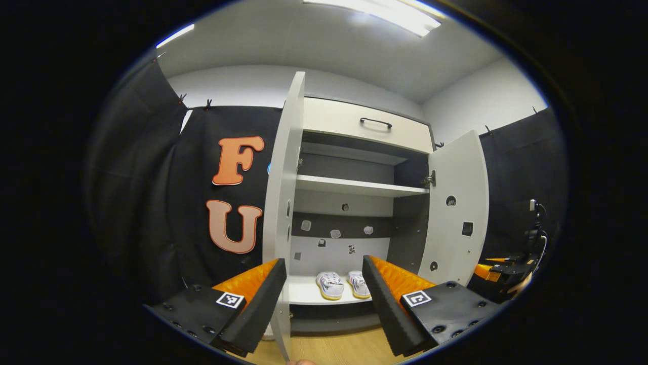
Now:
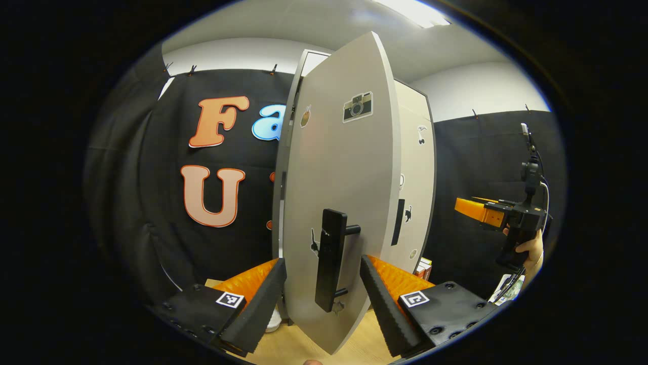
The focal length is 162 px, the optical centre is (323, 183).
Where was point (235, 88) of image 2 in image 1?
[250, 128]
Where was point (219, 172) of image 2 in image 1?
[240, 208]
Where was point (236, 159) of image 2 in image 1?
[253, 198]
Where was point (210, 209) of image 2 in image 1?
[232, 238]
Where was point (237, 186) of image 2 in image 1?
[255, 221]
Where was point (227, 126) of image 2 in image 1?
[245, 167]
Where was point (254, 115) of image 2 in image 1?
[268, 156]
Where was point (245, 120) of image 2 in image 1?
[260, 161]
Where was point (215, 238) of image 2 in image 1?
[236, 263]
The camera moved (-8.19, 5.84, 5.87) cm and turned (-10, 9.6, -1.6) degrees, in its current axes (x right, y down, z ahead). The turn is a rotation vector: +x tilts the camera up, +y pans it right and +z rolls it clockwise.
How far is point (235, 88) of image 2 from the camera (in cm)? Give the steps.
Match in image 1: (250, 128)
Lens distortion: too large to triangulate
Estimated depth ≈ 61.0 cm
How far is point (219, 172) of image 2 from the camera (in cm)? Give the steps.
Match in image 1: (240, 208)
Lens distortion: too large to triangulate
Estimated depth ≈ 60.7 cm
